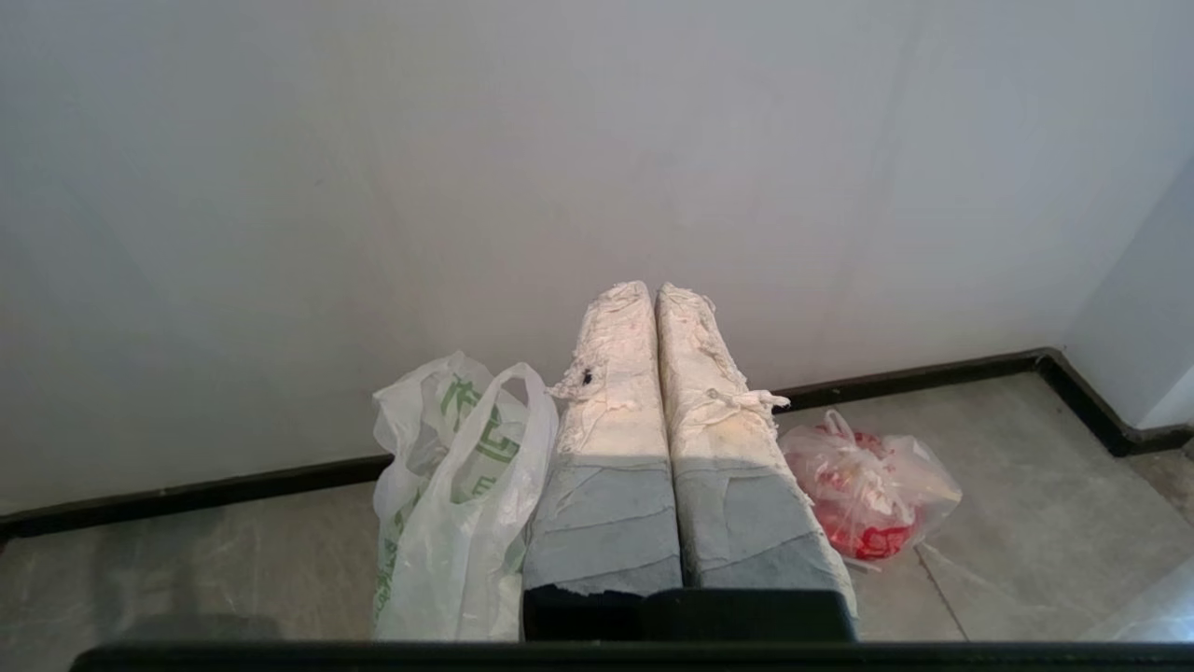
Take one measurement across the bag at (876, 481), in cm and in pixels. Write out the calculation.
Real span ≈ 16.8 cm
Edges: (842, 417), (909, 544)
Span in pixels = √((909 − 842)² + (544 − 417)²) = 144 px
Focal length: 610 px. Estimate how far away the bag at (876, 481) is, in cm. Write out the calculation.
Distance = focal length × real span ÷ span in pixels = 610 × 16.8 ÷ 144 = 71.2 cm
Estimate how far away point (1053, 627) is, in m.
0.694
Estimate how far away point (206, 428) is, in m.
0.761
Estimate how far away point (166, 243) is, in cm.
58.3
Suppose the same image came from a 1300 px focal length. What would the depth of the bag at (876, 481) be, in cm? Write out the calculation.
Distance = focal length × real span ÷ span in pixels = 1300 × 16.8 ÷ 144 = 151.7 cm
